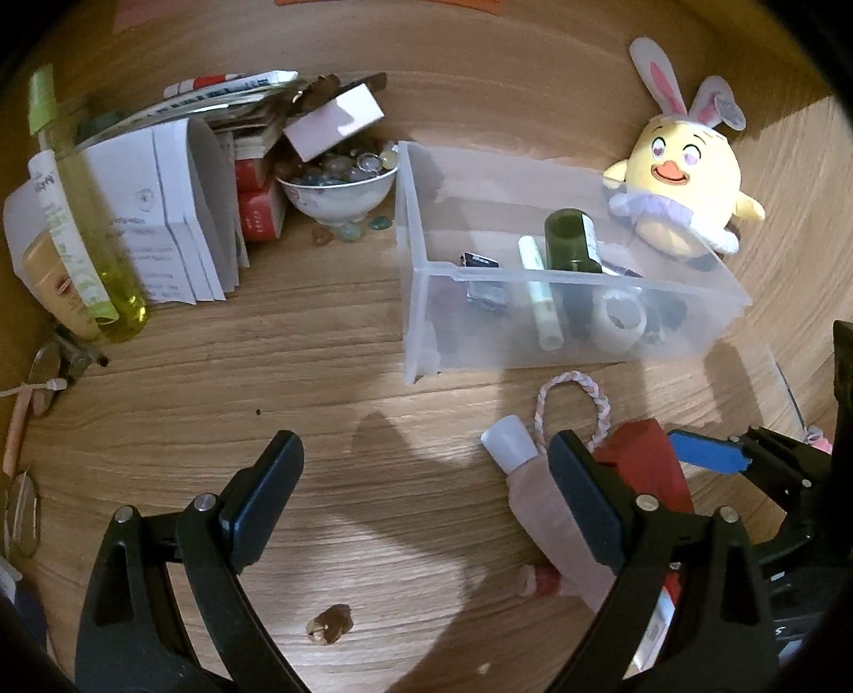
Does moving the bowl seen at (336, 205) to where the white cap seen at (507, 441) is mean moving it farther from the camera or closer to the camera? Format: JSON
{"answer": "closer"}
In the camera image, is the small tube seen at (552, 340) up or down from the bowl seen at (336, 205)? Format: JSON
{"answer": "down"}
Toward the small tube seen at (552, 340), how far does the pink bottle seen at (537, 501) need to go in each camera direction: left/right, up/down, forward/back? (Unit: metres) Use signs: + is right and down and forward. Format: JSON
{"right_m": 0.021, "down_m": -0.069, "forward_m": 0.045}
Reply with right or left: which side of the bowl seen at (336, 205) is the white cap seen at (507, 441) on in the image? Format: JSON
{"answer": "right"}
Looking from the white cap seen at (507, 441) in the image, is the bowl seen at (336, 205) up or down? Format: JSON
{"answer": "up"}
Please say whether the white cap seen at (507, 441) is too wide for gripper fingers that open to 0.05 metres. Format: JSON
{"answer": false}
